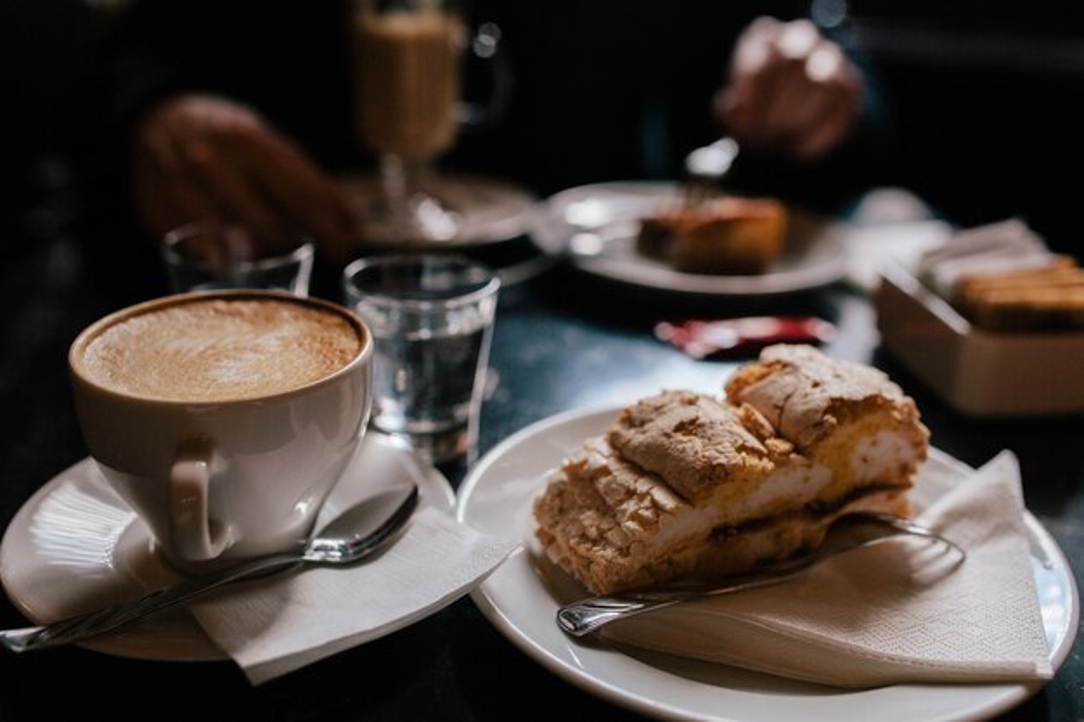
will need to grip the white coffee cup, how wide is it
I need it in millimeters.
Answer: around 91 millimeters
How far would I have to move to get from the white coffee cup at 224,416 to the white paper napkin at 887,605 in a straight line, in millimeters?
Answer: around 223 millimeters
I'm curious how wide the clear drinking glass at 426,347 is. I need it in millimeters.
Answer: around 49 millimeters
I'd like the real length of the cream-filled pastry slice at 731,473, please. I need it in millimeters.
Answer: around 135 millimeters
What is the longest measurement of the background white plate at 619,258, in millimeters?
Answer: around 176 millimeters
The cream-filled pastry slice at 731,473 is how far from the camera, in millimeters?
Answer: around 519 millimeters
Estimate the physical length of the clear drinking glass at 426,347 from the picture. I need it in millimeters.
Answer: around 86 millimeters
